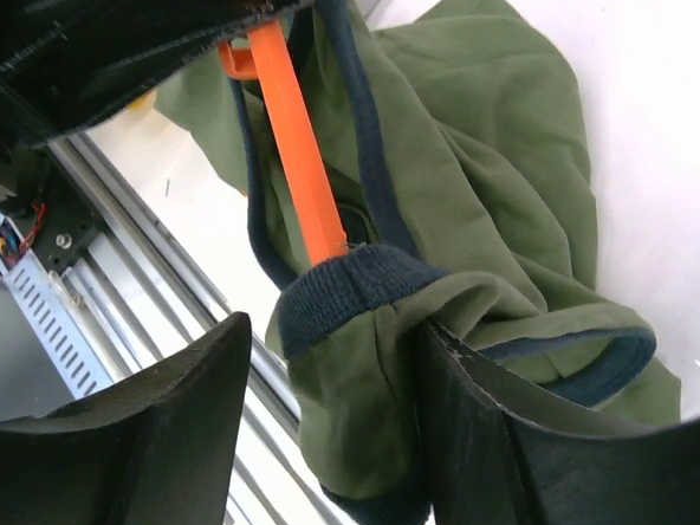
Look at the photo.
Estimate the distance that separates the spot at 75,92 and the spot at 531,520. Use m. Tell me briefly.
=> Approximately 0.137 m.
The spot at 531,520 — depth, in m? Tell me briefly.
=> Close to 0.064 m.
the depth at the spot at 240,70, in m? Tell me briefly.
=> Depth: 0.146 m.
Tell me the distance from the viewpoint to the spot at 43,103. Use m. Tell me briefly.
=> Estimated at 0.113 m.
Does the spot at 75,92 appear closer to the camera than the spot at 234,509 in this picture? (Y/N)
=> Y
